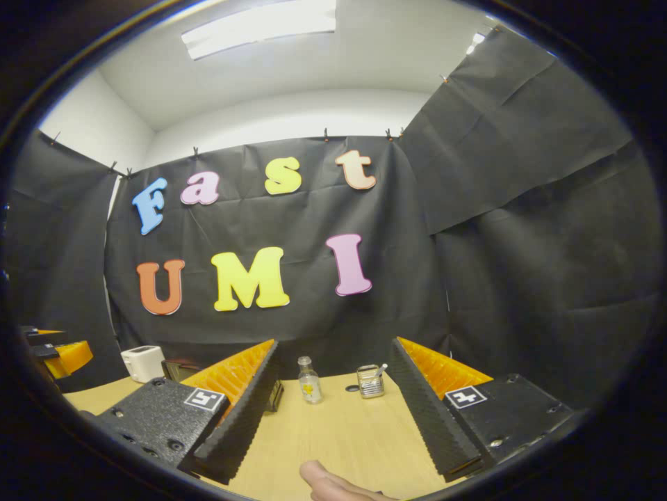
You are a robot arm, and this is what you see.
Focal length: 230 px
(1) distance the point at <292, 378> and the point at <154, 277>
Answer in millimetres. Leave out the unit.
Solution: 901
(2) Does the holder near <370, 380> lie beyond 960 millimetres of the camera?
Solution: No.
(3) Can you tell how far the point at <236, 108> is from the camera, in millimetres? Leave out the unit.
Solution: 1722
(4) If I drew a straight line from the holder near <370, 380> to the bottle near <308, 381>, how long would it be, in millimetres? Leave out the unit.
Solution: 194
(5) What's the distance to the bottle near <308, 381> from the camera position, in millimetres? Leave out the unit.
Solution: 563
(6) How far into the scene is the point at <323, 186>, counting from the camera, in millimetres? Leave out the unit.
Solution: 1134
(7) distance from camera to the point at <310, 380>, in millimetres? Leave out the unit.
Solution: 566
